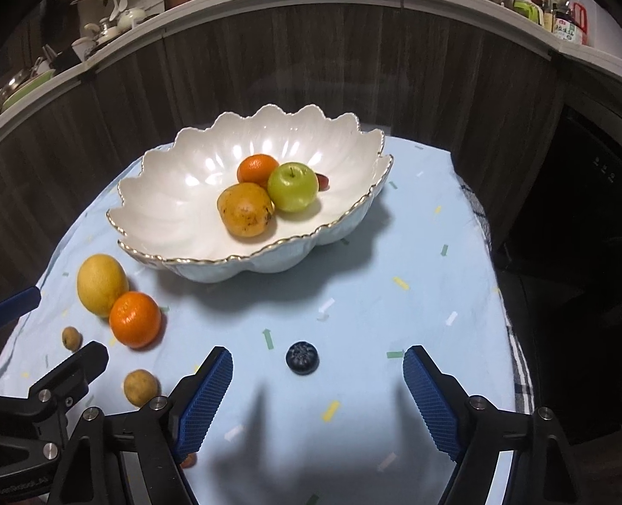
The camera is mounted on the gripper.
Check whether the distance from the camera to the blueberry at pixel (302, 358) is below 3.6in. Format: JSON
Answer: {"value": false}
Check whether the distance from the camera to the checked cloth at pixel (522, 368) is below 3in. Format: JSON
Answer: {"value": false}
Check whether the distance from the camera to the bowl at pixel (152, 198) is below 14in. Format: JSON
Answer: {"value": true}
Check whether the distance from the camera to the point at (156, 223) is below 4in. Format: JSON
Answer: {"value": false}
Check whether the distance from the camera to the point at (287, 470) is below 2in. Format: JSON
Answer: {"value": false}
